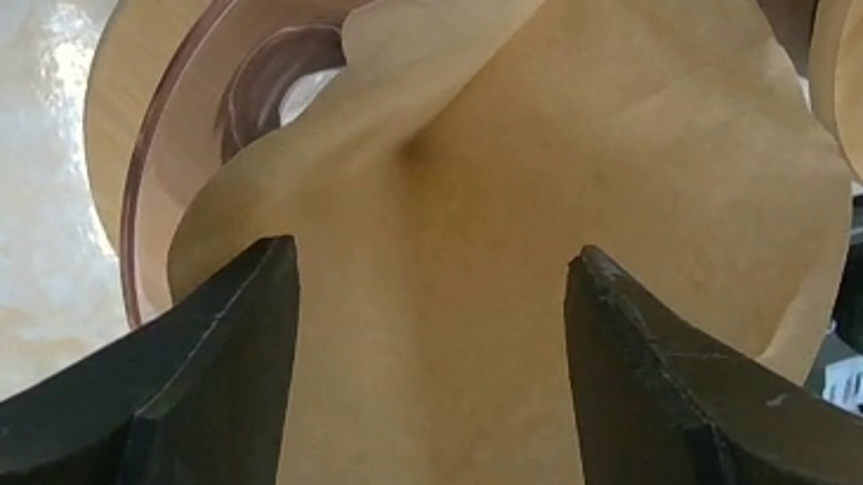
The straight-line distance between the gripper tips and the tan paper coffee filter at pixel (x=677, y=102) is 51 mm.
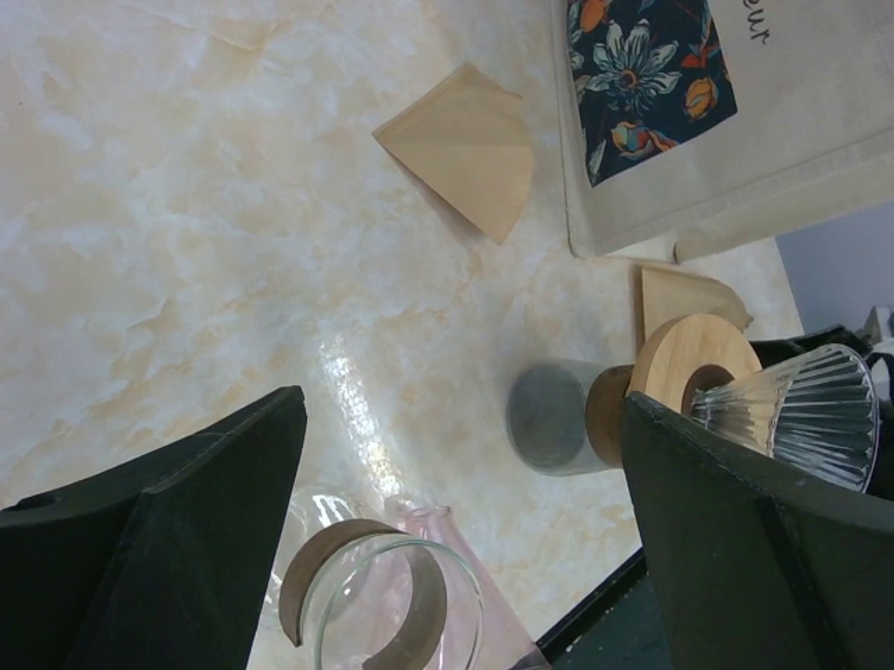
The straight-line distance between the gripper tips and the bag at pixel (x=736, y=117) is 312 mm.
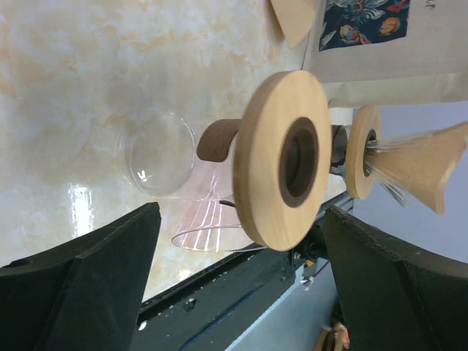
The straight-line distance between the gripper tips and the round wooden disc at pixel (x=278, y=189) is 35 mm.
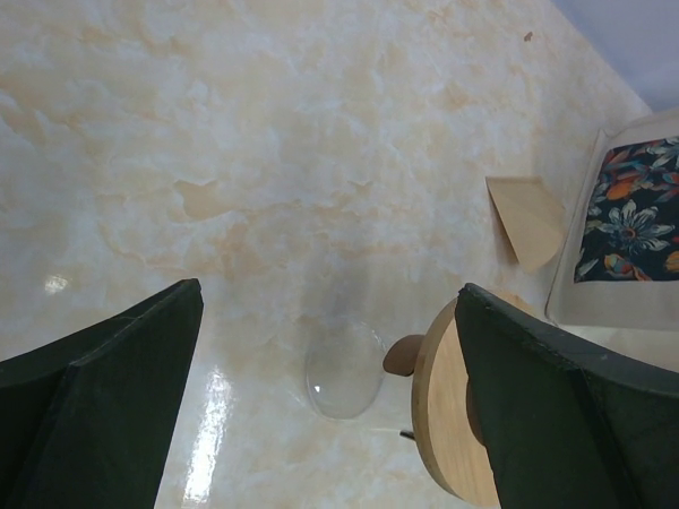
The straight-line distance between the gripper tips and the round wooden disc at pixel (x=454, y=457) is 139 mm.
